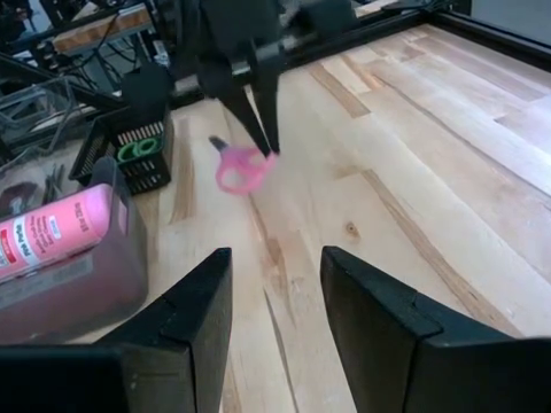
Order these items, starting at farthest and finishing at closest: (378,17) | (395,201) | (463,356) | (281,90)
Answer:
(378,17) → (281,90) → (395,201) → (463,356)

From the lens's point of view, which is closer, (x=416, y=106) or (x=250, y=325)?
(x=250, y=325)

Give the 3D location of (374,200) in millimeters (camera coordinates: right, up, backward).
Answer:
(88, 6, -341)

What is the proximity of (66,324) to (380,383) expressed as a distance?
29.6 cm

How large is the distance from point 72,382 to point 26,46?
1910 millimetres

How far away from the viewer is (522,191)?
311 mm

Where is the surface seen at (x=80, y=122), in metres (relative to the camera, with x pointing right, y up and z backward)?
(-0.298, 0.129, -0.550)

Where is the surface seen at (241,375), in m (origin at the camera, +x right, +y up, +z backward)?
(-0.023, -0.113, -0.249)

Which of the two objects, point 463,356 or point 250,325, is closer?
point 463,356

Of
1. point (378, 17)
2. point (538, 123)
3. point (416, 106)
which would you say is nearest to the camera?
point (538, 123)

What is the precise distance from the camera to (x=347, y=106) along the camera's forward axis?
47.4 cm

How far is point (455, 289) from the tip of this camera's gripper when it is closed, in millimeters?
196

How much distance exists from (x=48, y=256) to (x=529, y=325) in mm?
336

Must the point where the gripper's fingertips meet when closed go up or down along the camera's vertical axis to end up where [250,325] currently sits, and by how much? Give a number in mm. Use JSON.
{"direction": "down", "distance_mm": 69}

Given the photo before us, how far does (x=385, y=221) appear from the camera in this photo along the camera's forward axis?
319 mm

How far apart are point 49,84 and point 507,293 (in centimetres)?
59.7

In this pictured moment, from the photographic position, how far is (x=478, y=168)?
0.34 meters

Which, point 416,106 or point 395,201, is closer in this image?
point 395,201

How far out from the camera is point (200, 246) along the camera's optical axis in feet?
1.15

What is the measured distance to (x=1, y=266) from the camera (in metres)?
0.28

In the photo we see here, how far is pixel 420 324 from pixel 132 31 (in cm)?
169.2

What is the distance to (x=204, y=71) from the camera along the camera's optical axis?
10.93 inches

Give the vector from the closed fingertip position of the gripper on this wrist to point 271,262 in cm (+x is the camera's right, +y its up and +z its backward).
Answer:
(-0.7, -2.8, -20.6)

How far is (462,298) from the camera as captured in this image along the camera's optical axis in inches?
10.05

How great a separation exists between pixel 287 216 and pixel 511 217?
0.18m

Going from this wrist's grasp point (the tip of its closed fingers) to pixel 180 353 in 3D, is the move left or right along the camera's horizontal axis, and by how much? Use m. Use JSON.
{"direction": "left", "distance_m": 0.017}

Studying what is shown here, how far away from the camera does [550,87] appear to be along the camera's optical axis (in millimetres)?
401
